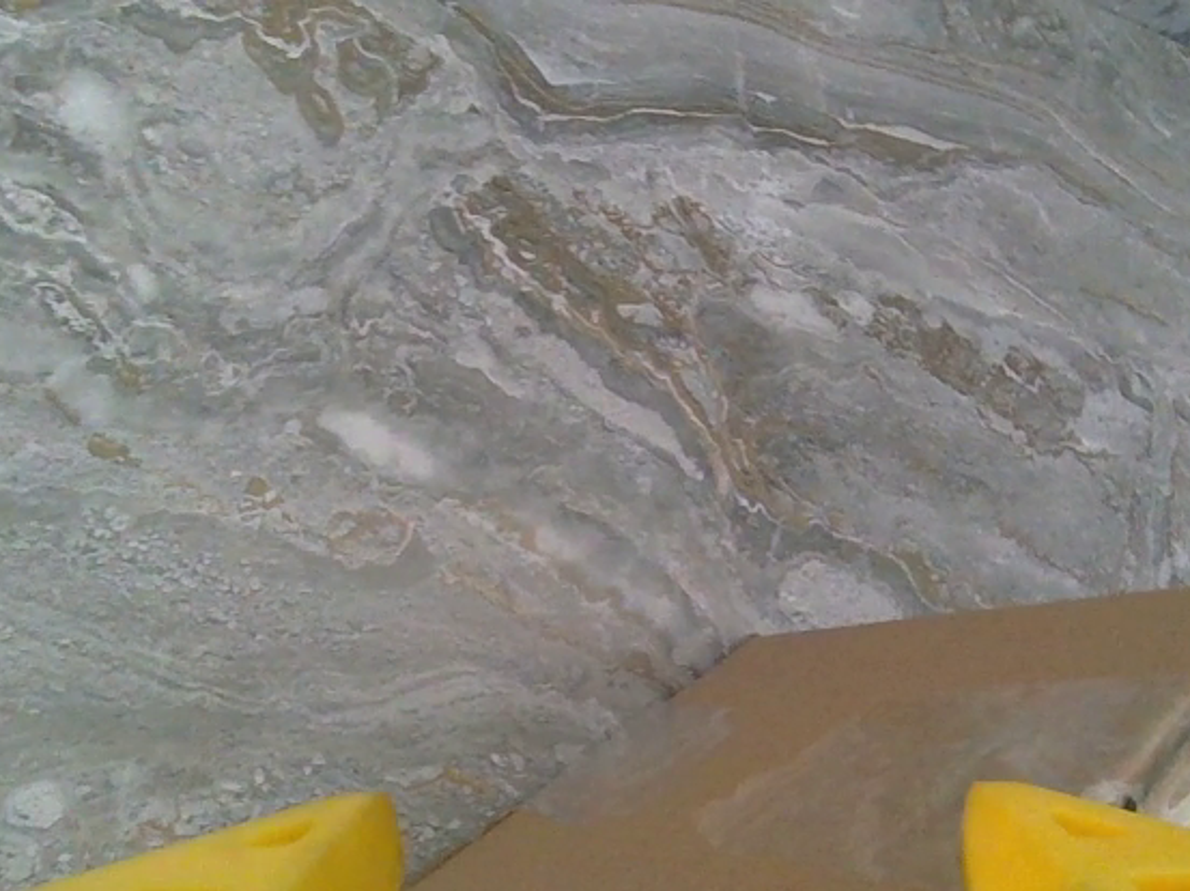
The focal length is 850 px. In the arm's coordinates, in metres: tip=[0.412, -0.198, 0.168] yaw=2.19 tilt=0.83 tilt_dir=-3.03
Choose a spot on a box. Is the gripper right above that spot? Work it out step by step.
Box: pixel (743, 866)
Where the gripper would land: (414, 778)
Error right in the picture ≈ 0.029 m
Error up in the picture ≈ -0.010 m
Picture right, in the arm's axes = (cos(yaw), sin(yaw)) = (cos(2.19), sin(2.19)) = (-0.580, 0.814)
Picture up, in the arm's axes = (-sin(yaw), cos(yaw)) = (-0.814, -0.580)
Move = error right * picture right + error up * picture up = 0.029 * (-0.580, 0.814) + (-0.010) * (-0.814, -0.580) = (-0.009, 0.029) m
Target = tip + move = (0.412, -0.198) + (-0.009, 0.029) = (0.403, -0.169) m
Distance to move = sqrt((-0.009)^2 + 0.029^2) = 0.030 m
Lined up (within 0.02 m)? 0.030 >= 0.02, so no
